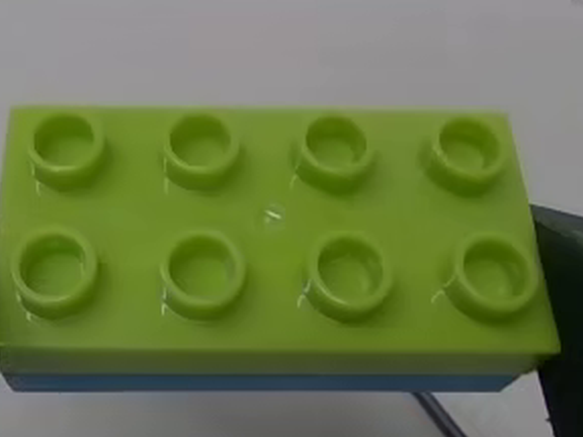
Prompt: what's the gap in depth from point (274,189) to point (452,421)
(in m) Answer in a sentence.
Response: The depth offset of point (452,421) relative to point (274,189) is 0.090 m.

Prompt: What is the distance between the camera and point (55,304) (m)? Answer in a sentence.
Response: Measured from the camera, point (55,304) is 0.079 m away.

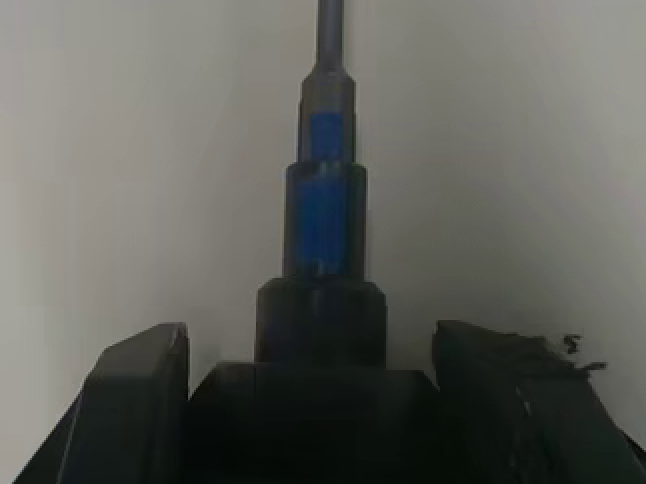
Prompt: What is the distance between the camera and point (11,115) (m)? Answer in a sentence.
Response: Measured from the camera, point (11,115) is 0.125 m away.

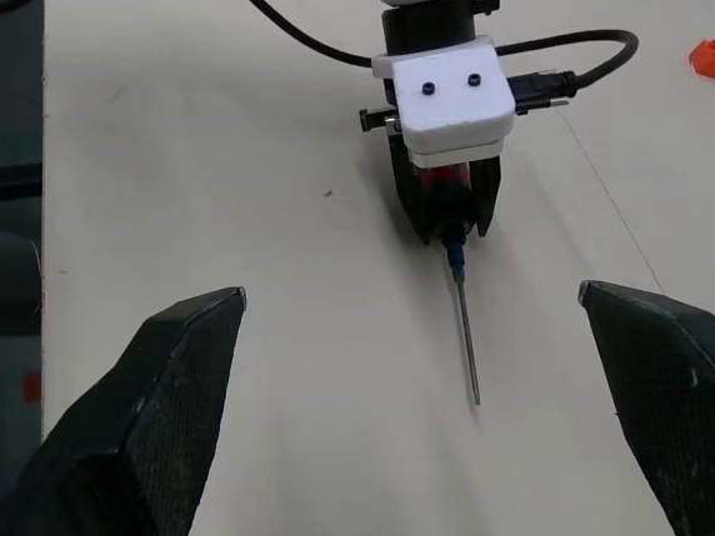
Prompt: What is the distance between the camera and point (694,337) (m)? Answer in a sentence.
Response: Measured from the camera, point (694,337) is 0.069 m away.

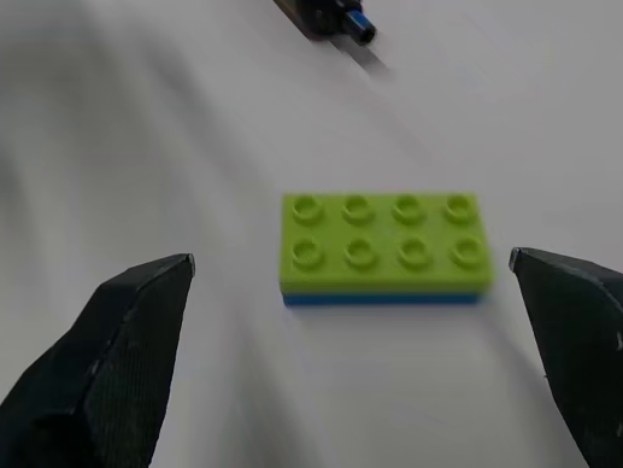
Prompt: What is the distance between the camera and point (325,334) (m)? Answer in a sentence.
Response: Measured from the camera, point (325,334) is 0.132 m away.

